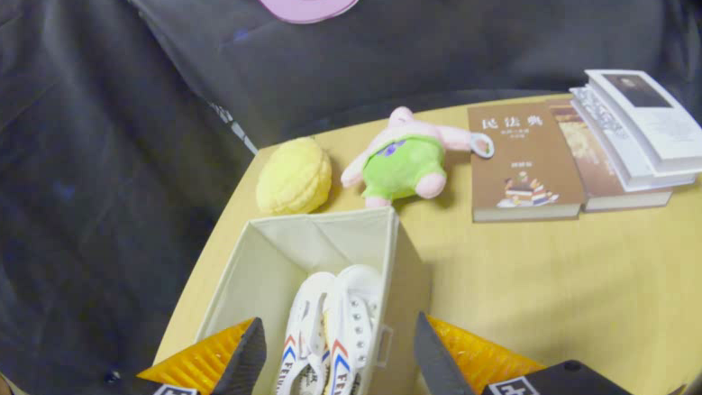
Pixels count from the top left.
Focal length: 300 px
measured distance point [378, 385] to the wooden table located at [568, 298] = 270 mm.
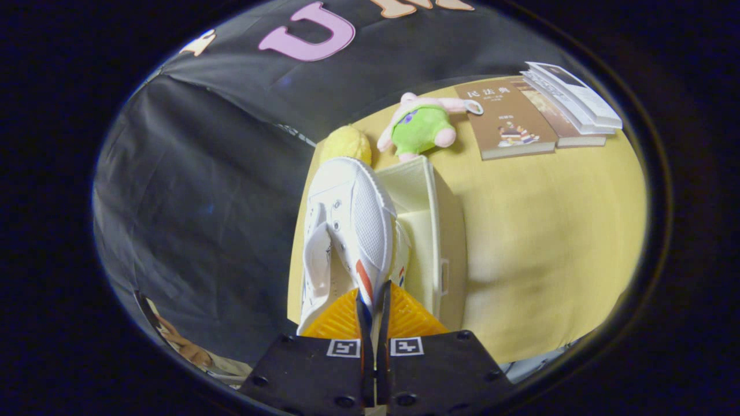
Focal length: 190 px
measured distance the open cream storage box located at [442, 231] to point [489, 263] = 173 mm.
